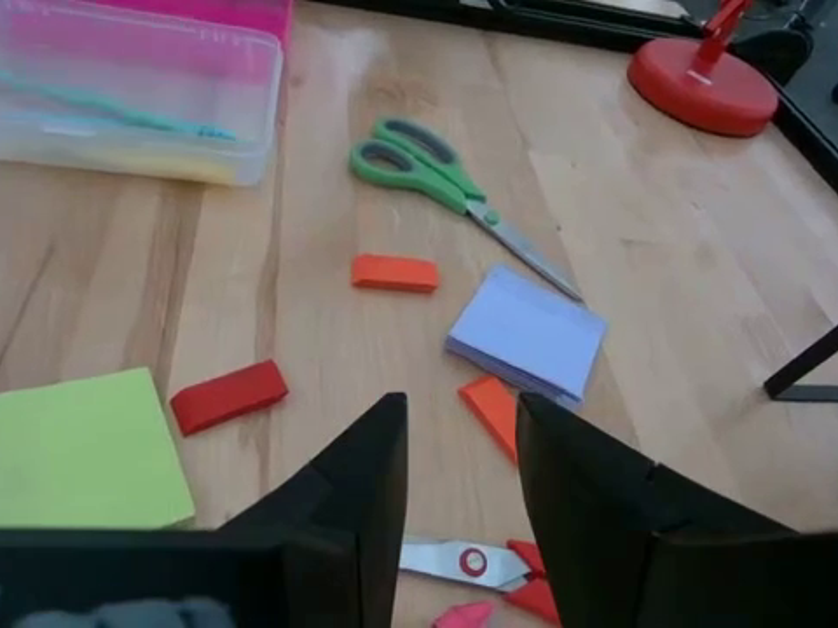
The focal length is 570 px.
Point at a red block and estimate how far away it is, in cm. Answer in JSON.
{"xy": [229, 396], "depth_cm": 25.5}
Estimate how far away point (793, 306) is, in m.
0.390
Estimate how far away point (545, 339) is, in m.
0.317
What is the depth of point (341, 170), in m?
0.384
